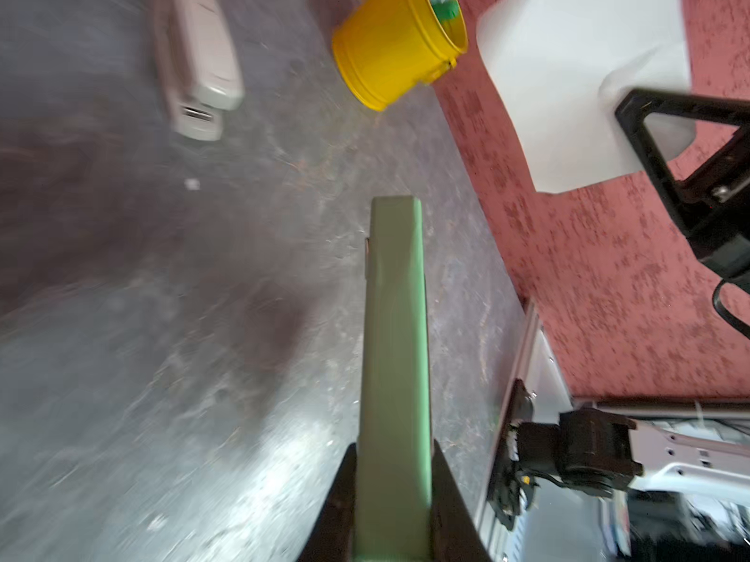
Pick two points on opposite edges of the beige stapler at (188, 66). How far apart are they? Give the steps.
Physical span ≈ 5.1 cm
Edge pixels: (158, 74), (235, 55)
Apparent span = √((235 − 158)² + (74 − 55)²) = 79 px
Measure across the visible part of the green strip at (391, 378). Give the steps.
Physical span ≈ 1.7 cm
Edge pixels: (362, 378), (428, 378)
Apparent span = 428 − 362 = 66 px
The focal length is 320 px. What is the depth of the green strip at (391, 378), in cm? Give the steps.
Depth = focal length × physical span / apparent span = 320 × 1.7 / 66 = 8.2 cm
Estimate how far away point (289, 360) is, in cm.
23.8
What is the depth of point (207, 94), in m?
0.188
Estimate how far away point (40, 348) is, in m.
0.145
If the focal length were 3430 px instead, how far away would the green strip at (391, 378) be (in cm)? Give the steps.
Depth = focal length × physical span / apparent span = 3430 × 1.7 / 66 = 88.3 cm
